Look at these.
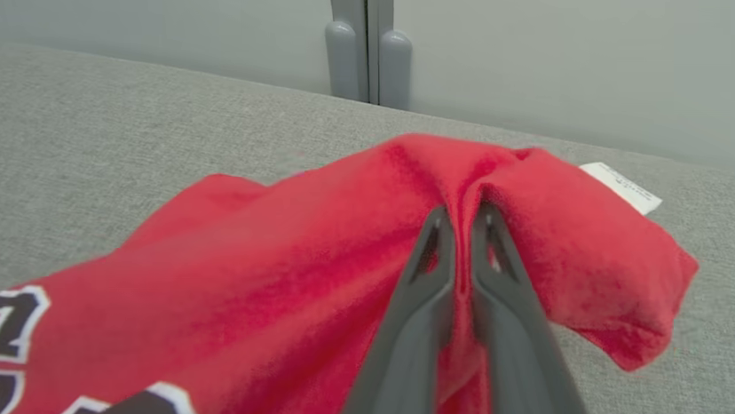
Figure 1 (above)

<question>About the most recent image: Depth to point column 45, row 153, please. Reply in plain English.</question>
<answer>The camera sees point column 45, row 153 at a depth of 25.4 centimeters.</answer>
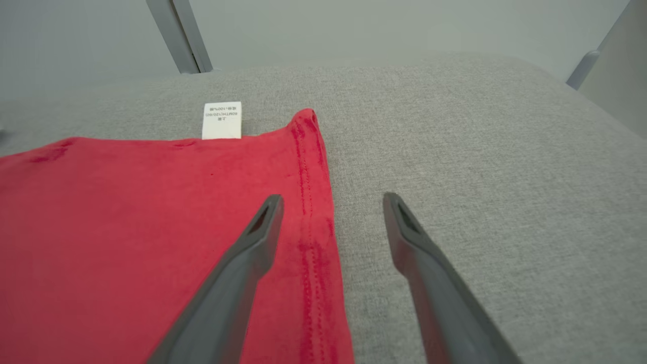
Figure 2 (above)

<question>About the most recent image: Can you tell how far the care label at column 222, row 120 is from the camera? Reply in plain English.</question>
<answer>The depth of the care label at column 222, row 120 is 17.7 centimeters.</answer>
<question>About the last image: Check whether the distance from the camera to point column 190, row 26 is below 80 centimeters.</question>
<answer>Yes</answer>
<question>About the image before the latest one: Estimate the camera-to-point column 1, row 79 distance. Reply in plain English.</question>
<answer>Relative to the camera, point column 1, row 79 sits at a depth of 29.6 centimeters.</answer>
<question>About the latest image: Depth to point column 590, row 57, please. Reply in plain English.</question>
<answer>The distance from the camera to point column 590, row 57 is 60.1 centimeters.</answer>
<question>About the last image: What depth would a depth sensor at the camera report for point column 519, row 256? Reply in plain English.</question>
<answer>The camera sees point column 519, row 256 at a depth of 12.6 centimeters.</answer>
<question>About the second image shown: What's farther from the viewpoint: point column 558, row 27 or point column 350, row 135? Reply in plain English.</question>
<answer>Looking at point column 558, row 27 and point column 350, row 135, the one further back is point column 558, row 27.</answer>
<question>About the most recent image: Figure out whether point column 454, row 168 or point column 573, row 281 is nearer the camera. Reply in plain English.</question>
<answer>Between point column 573, row 281 and point column 454, row 168, the one closer to the camera is point column 573, row 281.</answer>
